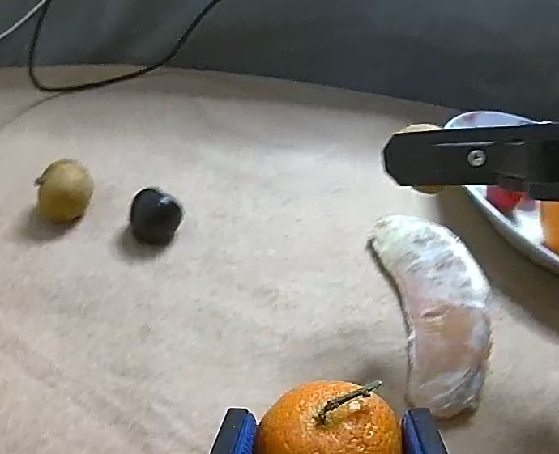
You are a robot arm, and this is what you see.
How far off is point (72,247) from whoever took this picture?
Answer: 0.205 m
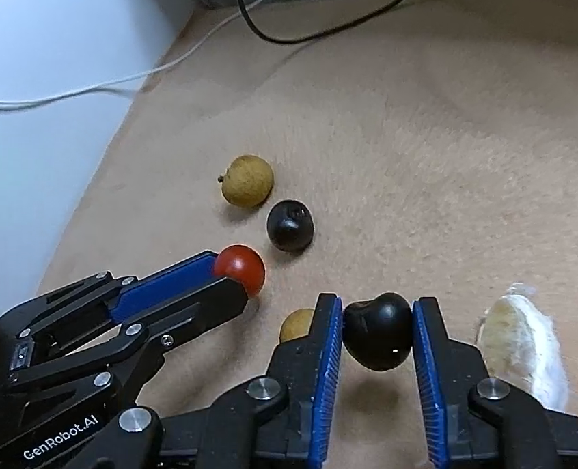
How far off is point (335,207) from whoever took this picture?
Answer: 0.204 m
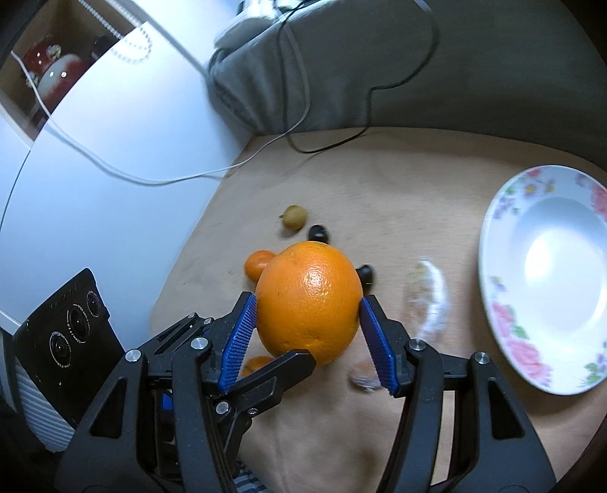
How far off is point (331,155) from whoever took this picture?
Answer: 0.309 m
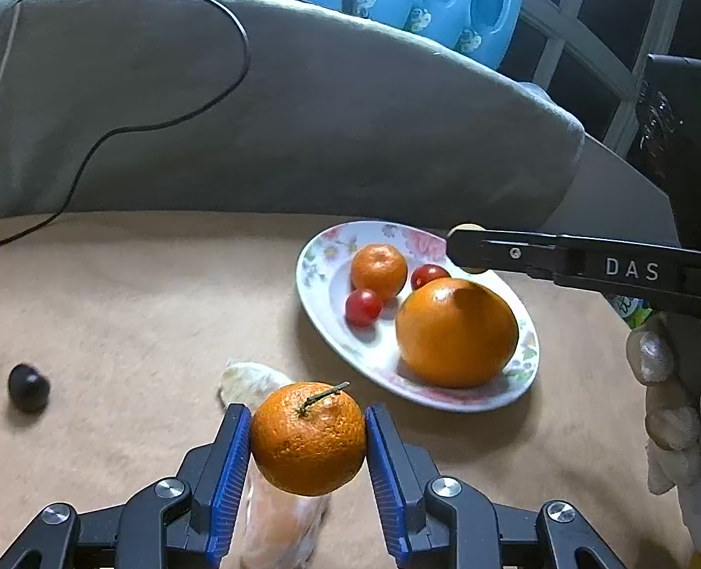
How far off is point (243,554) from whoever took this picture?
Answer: 0.125 m
